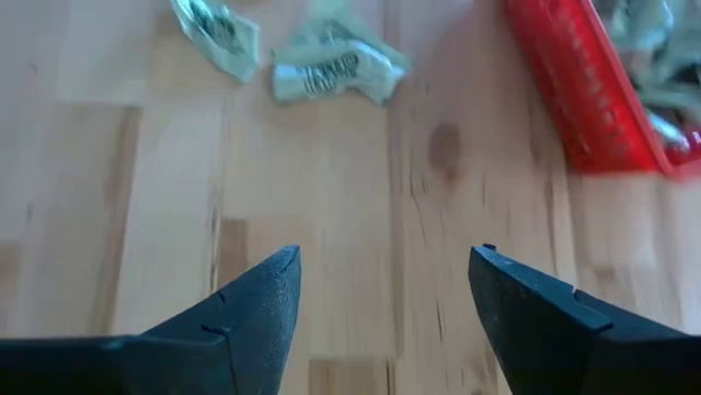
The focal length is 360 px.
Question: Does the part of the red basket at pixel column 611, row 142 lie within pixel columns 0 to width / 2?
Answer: no

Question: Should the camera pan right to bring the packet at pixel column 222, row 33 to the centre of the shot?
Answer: no

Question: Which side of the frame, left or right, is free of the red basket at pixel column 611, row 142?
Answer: left

